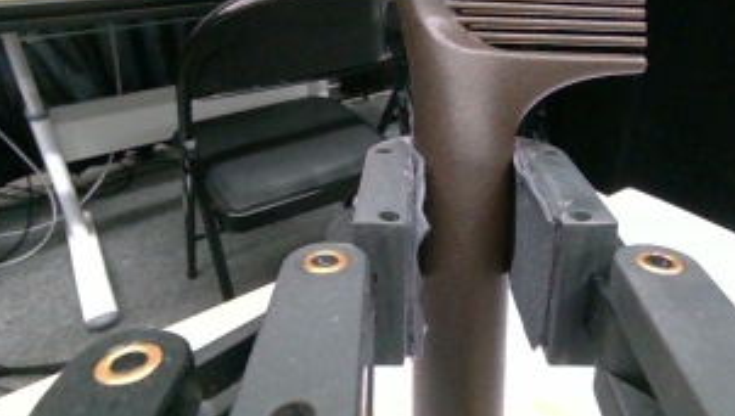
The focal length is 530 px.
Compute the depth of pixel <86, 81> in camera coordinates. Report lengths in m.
about 1.688 metres
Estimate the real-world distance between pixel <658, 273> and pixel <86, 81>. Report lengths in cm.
about 189.4 centimetres
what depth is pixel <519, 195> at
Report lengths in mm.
about 95 millimetres
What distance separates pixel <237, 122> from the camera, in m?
about 1.184 metres
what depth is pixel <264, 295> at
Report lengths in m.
about 0.418 metres
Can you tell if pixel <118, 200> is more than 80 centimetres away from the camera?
yes
